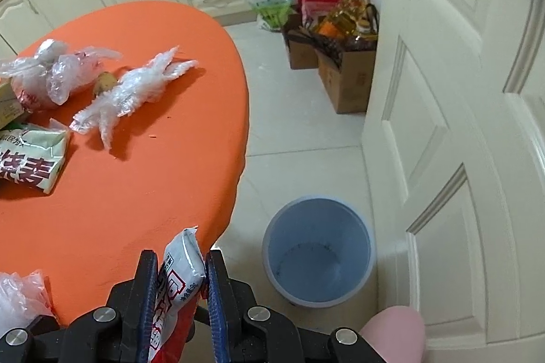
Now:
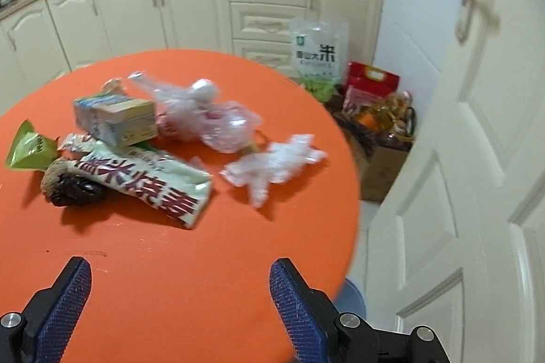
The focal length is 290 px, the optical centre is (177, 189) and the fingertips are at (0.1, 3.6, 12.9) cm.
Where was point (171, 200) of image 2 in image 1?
[27, 171]
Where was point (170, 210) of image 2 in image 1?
[28, 180]
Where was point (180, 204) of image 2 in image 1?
[36, 172]
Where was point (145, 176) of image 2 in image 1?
[7, 155]
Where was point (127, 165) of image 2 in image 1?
out of view
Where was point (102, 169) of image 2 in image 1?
out of view
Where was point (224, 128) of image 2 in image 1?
[59, 79]
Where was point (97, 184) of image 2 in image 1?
out of view
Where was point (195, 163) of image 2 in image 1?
[54, 125]
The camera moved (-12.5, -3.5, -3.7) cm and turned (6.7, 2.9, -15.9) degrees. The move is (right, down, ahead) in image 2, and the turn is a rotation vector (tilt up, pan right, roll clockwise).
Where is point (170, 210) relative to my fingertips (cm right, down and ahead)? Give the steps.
Same point in image 1: (28, 180)
Lens distortion: too large to triangulate
Depth ≈ 25.0 cm
Right of the camera = (x − centre x) × depth ÷ focal length = (170 − 177) × 25.0 ÷ 290 = -0.6 cm
Down from the camera = (y − centre y) × depth ÷ focal length = (210 − 189) × 25.0 ÷ 290 = 1.8 cm
Offset = (right, down, depth) − fingertips = (-0.6, 1.8, 25.0) − (0.1, 3.6, 12.9) = (-0.7, -1.8, 12.1) cm
Between the fingers? no
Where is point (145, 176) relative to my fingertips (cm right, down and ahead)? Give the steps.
Same point in image 1: (7, 155)
Lens distortion: too large to triangulate
Depth ≈ 26.6 cm
Right of the camera = (x − centre x) × depth ÷ focal length = (145 − 177) × 26.6 ÷ 290 = -2.9 cm
Down from the camera = (y − centre y) × depth ÷ focal length = (176 − 189) × 26.6 ÷ 290 = -1.2 cm
Offset = (right, down, depth) − fingertips = (-2.9, -1.2, 26.6) − (0.1, 3.6, 12.9) = (-3.0, -4.8, 13.7) cm
Between the fingers? no
